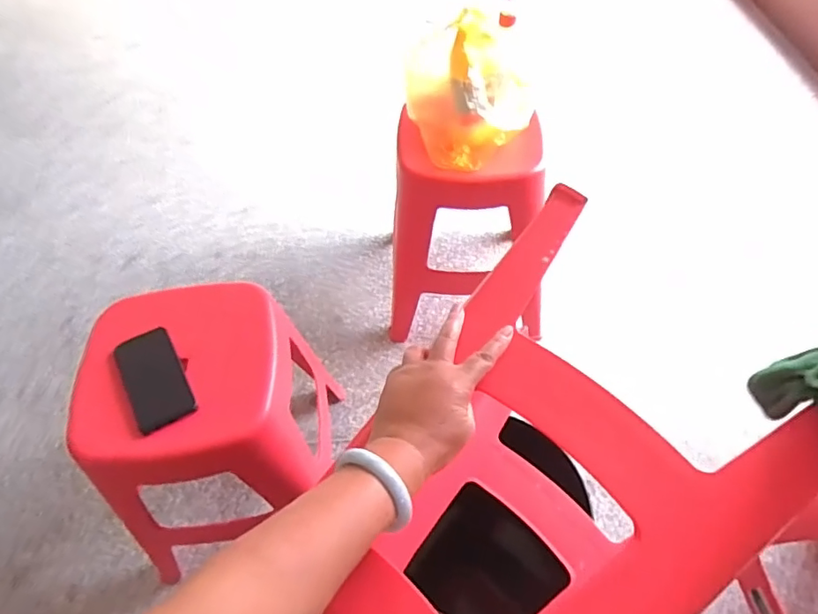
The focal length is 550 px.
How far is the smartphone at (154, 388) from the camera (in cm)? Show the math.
Edges: (139, 334), (171, 424)
Real span across the view ≈ 13.3 cm
Span in the image = sqrt((171 - 139)^2 + (424 - 334)^2) = 96 px
Distance = focal length * real span / span in the image = 550 * 13.3 / 96 = 76.2 cm
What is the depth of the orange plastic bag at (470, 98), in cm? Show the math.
Edges: (469, 6), (469, 172)
Real span across the view ≈ 28.7 cm
Span in the image = 172 - 6 = 166 px
Distance = focal length * real span / span in the image = 550 * 28.7 / 166 = 95.1 cm
